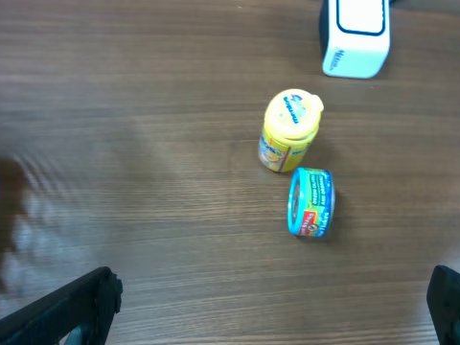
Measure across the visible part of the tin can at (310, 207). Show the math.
Real size ≈ 6.9 cm
Edges: (308, 236), (314, 169)
Size in the image = √((314 - 308)² + (236 - 169)²) = 67 px
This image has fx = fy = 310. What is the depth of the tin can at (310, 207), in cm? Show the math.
Distance = focal length × real size / size in the image = 310 × 6.9 / 67 = 31.9 cm
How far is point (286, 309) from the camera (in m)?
0.33
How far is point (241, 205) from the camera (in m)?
0.37
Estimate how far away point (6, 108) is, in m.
0.37
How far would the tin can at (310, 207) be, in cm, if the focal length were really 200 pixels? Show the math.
Distance = focal length × real size / size in the image = 200 × 6.9 / 67 = 20.6 cm
